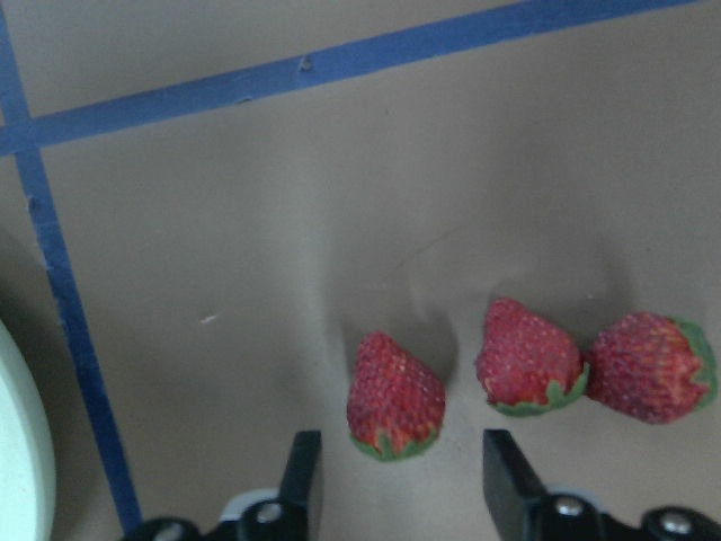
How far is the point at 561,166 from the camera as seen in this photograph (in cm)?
16.0

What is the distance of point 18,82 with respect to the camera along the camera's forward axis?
0.172 m

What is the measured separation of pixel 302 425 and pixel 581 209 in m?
0.118

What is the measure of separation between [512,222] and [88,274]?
14.5 centimetres

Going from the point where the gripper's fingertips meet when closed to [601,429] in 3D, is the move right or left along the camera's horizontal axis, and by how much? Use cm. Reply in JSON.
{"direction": "right", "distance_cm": 6.8}

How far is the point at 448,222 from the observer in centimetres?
16.6

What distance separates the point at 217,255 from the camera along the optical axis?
0.177 metres

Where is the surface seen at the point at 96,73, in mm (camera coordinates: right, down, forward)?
(-86, -64, 169)

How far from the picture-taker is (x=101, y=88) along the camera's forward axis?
170mm

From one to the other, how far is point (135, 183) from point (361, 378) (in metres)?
0.099

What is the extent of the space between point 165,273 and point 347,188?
0.228 ft

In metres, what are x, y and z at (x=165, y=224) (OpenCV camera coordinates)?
(-0.066, -0.016, 0.176)

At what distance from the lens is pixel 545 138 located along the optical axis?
159 millimetres

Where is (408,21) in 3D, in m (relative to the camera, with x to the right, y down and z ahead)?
(0.014, -0.075, 0.156)

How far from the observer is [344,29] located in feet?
0.521

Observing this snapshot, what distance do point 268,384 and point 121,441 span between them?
0.202 ft

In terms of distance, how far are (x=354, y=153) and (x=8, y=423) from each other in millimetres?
154

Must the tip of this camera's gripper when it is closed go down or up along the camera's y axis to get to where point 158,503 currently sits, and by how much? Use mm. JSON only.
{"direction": "down", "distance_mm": 29}

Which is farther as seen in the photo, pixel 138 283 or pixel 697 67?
pixel 138 283

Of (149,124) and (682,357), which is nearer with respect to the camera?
(682,357)

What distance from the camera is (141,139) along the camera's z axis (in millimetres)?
172

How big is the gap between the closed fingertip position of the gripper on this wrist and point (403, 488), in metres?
0.032

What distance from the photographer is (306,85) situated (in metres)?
0.163

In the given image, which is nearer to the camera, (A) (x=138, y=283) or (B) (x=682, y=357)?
(B) (x=682, y=357)

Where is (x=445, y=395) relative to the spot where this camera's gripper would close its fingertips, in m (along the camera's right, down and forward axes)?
(0.016, -0.016, 0.018)
